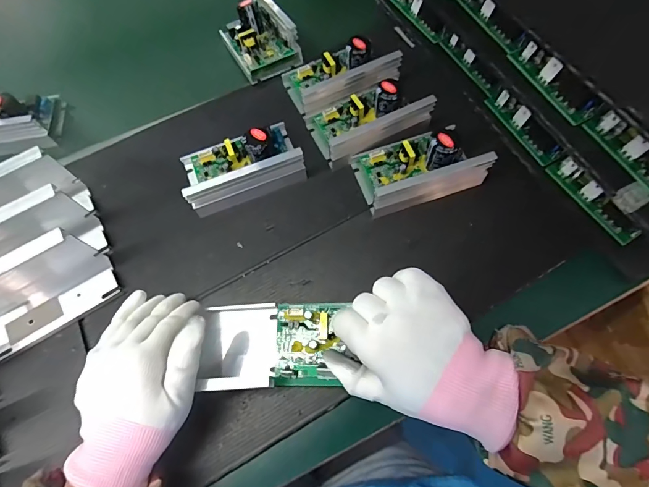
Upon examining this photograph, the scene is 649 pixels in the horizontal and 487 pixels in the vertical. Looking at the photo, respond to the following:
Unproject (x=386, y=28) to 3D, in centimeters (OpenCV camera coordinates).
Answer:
(8.9, -30.5, 51.6)

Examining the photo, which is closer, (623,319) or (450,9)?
(450,9)

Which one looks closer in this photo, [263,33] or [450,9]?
[450,9]

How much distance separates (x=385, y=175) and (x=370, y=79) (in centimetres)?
13.2

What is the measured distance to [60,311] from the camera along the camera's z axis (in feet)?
1.20

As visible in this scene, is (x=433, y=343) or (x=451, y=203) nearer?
(x=433, y=343)

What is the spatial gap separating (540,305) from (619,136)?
178mm

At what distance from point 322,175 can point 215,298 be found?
0.18 metres

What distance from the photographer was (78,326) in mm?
368

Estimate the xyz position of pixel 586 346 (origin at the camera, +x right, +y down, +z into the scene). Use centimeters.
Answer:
(46.2, 18.1, 63.9)

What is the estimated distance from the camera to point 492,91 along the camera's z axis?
446 millimetres

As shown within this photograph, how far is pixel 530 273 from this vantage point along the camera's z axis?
37.1 centimetres

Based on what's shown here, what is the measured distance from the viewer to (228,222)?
0.41m

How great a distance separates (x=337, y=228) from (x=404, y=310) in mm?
167

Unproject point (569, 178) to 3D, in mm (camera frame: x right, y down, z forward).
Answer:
(269, -72, 398)

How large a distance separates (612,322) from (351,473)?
0.46 meters

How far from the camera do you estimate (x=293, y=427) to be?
0.33 m

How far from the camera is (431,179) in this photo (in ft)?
1.22

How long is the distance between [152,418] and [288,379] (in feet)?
0.37

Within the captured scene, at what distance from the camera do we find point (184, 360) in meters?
0.28

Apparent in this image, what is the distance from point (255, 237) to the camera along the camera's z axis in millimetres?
400

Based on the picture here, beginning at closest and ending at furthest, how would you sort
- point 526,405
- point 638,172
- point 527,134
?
1. point 526,405
2. point 638,172
3. point 527,134

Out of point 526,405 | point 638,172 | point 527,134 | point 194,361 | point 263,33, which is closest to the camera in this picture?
point 526,405
